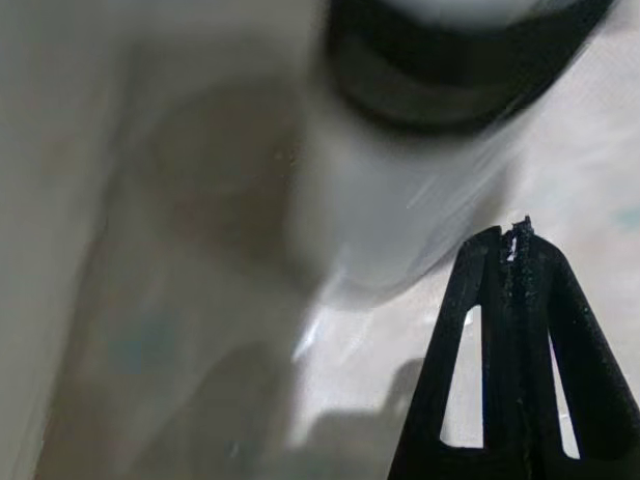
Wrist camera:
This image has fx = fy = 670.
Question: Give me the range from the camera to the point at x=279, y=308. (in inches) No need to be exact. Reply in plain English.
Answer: In this image, the depth of the point at x=279, y=308 is roughly 11 inches.

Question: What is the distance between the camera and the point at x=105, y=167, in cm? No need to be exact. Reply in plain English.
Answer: Relative to the camera, the point at x=105, y=167 sits at a depth of 30 centimeters.

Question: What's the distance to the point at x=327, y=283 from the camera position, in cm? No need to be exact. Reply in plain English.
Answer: The point at x=327, y=283 has a depth from the camera of 29 centimeters.

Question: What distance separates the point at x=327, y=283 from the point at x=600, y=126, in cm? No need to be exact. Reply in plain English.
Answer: The Euclidean distance from the point at x=327, y=283 to the point at x=600, y=126 measures 17 centimeters.

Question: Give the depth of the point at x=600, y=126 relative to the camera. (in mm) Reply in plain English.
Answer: The point at x=600, y=126 appears at a camera distance of 330 millimeters.

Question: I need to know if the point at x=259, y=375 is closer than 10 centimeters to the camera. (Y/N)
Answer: N

